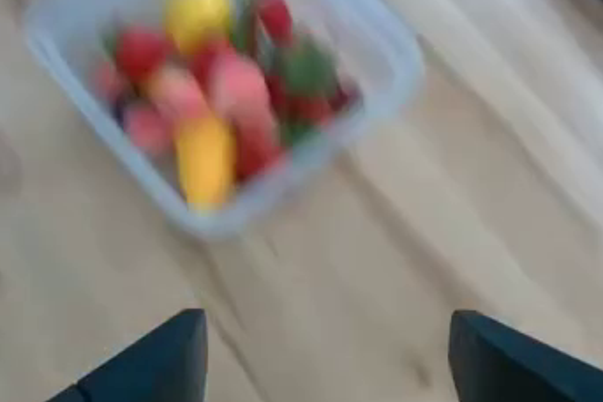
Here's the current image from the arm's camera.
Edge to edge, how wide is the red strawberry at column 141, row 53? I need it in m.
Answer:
0.031
